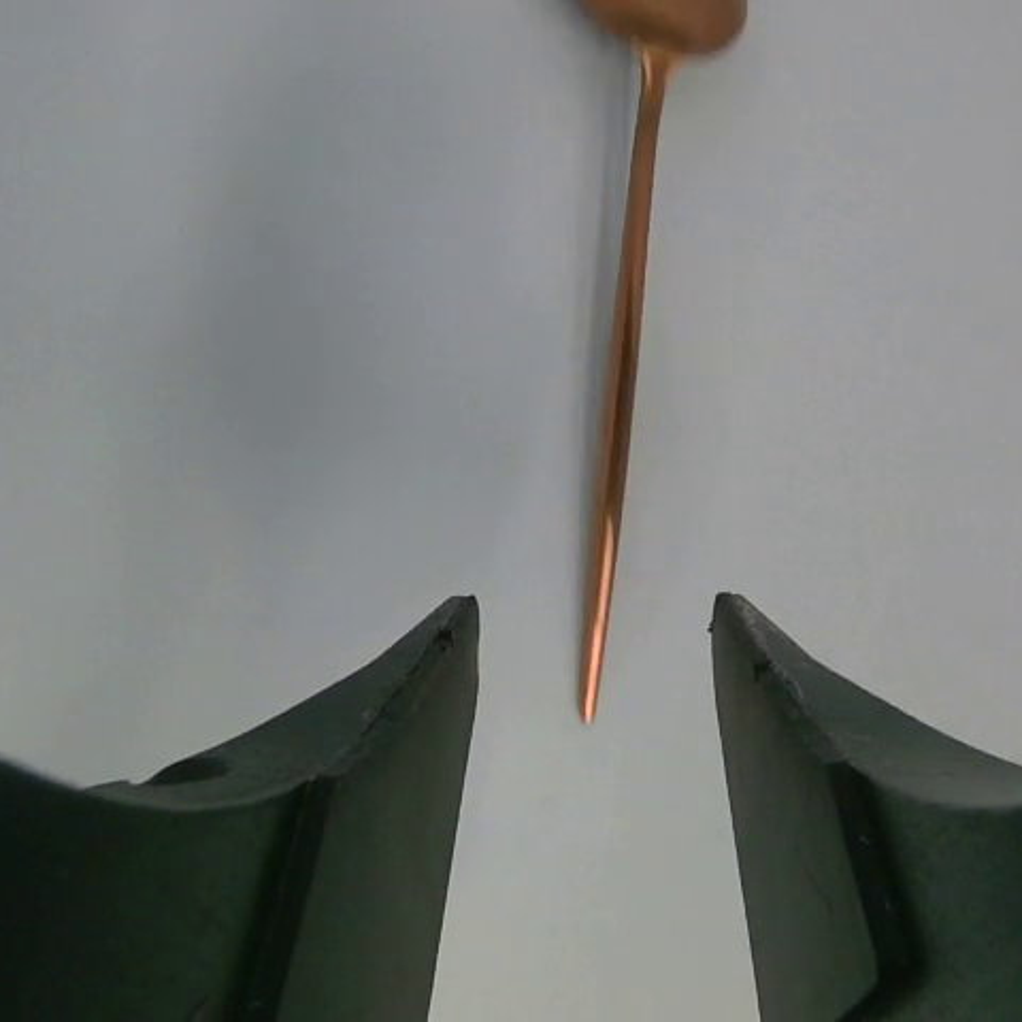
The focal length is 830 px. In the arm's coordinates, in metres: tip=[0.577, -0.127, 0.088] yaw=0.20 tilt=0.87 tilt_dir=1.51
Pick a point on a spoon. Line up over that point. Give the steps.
Spoon: at (661, 47)
Going straight down, the gripper lands at: (521, 573)
Error right in the picture ≈ 0.032 m
Error up in the picture ≈ 0.128 m
Picture right, in the arm's axes = (cos(yaw), sin(yaw)) = (cos(0.20), sin(0.20)) = (0.980, 0.199)
Picture up, in the arm's axes = (-sin(yaw), cos(yaw)) = (-0.199, 0.980)
Move = error right × picture right + error up × picture up = 0.032 × (0.980, 0.199) + 0.128 × (-0.199, 0.980) = (0.006, 0.132) m
Goal = tip + move = (0.577, -0.127) + (0.006, 0.132) = (0.583, 0.005) m
Length of the move = √(0.006² + 0.132²) = 0.132 m
Already lined up (within 0.02 m)? 0.132 ≥ 0.02, so no
